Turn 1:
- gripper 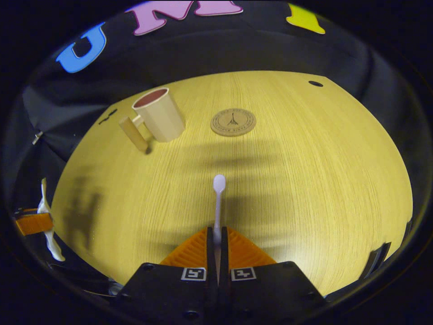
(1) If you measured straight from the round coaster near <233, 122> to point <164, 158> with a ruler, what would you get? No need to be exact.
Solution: 16cm
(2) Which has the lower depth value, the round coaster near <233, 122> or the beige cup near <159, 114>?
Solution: the beige cup
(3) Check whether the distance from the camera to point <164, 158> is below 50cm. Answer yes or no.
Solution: yes
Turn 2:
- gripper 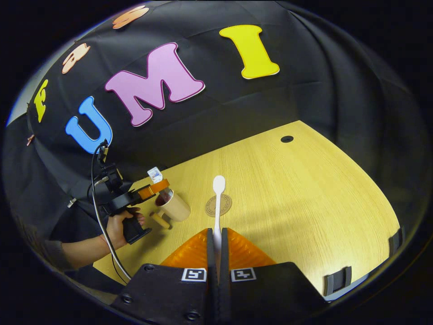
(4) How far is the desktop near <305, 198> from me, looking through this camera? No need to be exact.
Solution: 30cm
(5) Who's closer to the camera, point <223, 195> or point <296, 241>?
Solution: point <296, 241>
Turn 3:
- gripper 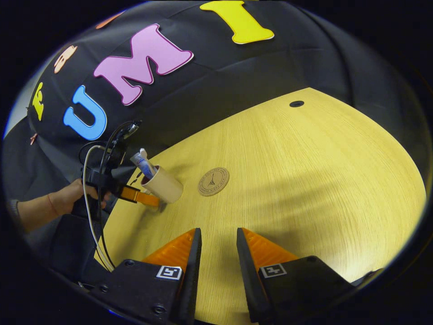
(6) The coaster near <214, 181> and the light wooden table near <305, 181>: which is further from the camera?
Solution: the coaster
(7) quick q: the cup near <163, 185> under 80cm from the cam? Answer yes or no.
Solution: yes
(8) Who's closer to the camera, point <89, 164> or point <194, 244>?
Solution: point <194, 244>
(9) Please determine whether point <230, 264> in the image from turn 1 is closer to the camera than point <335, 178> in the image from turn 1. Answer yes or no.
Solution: yes
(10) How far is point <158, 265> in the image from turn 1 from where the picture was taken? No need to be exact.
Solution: 6cm
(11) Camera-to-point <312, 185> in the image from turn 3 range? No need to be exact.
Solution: 20cm
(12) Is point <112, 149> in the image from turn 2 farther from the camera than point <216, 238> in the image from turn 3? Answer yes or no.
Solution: yes
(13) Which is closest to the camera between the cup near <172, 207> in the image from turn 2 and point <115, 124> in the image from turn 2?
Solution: the cup near <172, 207> in the image from turn 2
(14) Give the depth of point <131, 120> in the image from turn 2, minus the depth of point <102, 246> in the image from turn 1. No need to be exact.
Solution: 38cm
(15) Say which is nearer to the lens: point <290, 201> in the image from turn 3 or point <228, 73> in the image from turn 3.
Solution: point <290, 201> in the image from turn 3
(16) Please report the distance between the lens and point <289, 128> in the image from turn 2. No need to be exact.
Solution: 60cm
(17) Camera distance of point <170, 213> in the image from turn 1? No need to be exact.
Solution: 19cm
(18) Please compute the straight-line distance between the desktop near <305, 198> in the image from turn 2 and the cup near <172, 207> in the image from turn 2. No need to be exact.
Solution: 37cm
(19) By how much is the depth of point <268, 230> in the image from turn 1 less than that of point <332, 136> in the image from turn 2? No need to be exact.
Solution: 47cm
